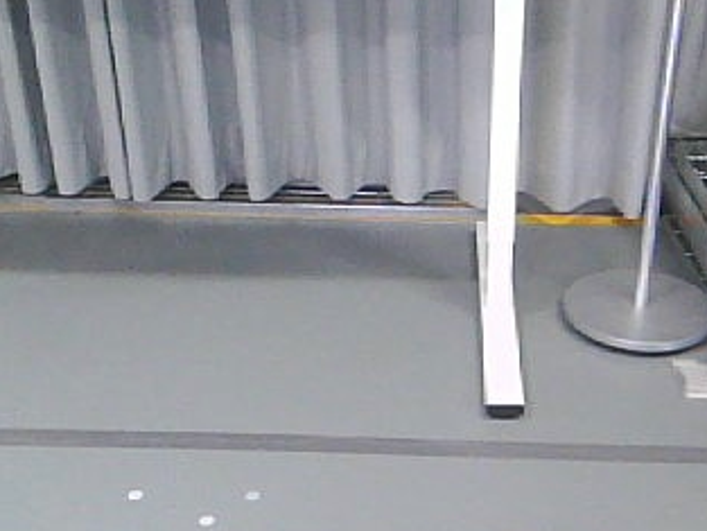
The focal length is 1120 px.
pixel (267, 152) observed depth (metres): 2.35
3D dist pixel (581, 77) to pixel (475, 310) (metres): 0.56
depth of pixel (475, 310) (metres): 2.02
